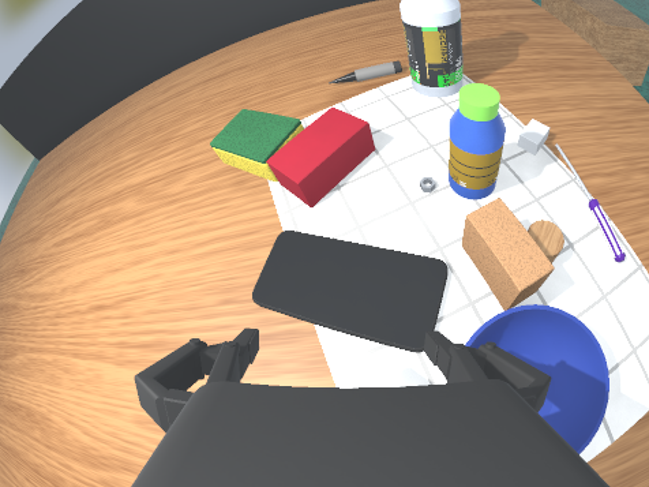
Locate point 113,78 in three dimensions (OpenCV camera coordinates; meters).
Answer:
(-0.550, -0.429, 0.640)

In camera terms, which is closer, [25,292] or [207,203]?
[207,203]

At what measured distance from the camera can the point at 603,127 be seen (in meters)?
0.254

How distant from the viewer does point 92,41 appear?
534 millimetres

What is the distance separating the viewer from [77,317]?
0.349 metres

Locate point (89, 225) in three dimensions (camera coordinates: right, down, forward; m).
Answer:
(-0.395, -0.031, 0.442)

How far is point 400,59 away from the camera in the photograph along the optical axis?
402 millimetres

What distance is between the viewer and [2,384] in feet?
1.150

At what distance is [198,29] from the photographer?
577mm

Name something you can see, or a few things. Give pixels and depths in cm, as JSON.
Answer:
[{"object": "bottle", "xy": [475, 142], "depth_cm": 20.8}, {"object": "box", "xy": [505, 254], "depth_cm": 18.7}, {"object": "phone", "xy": [353, 288], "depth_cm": 24.9}, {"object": "nut", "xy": [427, 182], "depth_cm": 28.4}, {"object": "bowl", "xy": [561, 359], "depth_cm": 17.0}, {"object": "cylinder", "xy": [547, 238], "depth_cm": 20.2}]

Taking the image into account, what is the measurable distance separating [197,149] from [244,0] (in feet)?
1.281

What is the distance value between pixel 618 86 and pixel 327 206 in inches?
17.29

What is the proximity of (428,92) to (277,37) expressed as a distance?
396 millimetres

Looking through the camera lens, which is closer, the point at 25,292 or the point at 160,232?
the point at 160,232

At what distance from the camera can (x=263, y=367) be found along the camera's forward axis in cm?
24.7

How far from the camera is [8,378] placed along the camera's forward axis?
349mm

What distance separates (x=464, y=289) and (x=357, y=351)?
0.307 feet

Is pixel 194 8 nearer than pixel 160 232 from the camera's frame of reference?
No
